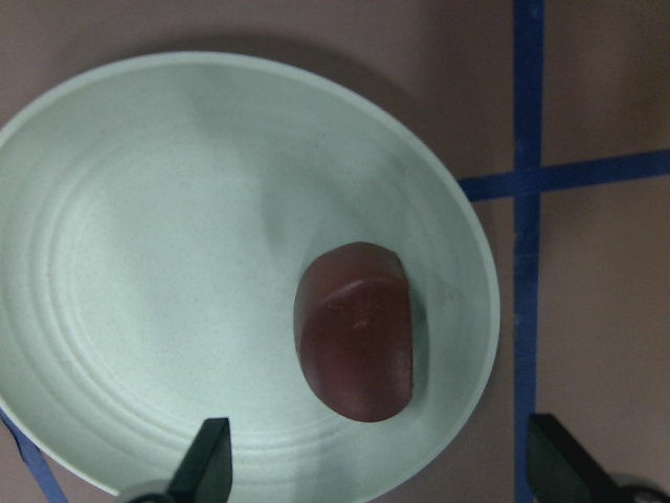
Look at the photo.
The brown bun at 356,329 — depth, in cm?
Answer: 15.9 centimeters
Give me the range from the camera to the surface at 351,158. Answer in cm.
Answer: 17.1 centimeters
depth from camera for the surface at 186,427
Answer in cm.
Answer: 22.5 centimeters
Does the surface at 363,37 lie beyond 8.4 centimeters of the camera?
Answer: Yes
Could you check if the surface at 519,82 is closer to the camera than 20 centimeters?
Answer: Yes
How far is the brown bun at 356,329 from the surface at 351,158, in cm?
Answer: 6.0 centimeters
